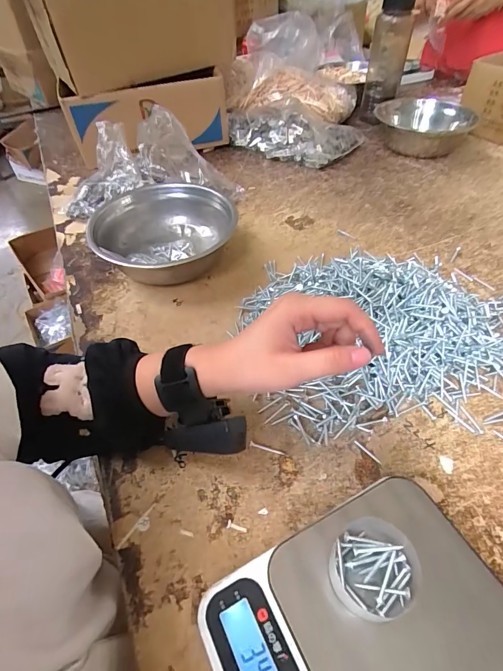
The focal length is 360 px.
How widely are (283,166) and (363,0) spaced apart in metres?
1.184

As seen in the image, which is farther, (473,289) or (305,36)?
(305,36)

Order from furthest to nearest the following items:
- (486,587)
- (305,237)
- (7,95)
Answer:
(7,95)
(305,237)
(486,587)

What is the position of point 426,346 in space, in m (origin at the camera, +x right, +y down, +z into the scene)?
(0.186, 0.011, 0.383)

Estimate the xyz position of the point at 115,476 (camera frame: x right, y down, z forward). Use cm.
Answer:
(-12.4, 12.9, 33.0)

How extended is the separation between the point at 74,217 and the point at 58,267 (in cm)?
113.5

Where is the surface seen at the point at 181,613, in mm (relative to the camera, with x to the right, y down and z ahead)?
(-51, 202, 263)

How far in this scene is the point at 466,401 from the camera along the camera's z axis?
14.81 inches

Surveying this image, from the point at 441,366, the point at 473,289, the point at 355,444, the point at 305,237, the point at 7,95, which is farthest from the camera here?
the point at 7,95

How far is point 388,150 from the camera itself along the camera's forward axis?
799 mm

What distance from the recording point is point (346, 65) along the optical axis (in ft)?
3.487

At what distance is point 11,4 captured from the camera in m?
0.817

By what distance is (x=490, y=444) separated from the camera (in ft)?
1.134

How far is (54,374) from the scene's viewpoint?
31.8 cm

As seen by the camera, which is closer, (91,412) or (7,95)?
(91,412)

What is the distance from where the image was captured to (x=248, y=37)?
98.9 cm

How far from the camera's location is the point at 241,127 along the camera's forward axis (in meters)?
0.794

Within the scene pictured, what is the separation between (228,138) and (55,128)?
0.491 metres

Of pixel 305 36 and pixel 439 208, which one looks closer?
pixel 439 208

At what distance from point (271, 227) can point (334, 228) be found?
10.2 centimetres

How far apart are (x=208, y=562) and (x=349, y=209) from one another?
568mm

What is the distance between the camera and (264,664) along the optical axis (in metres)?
0.232

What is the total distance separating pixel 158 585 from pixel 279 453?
14.1cm
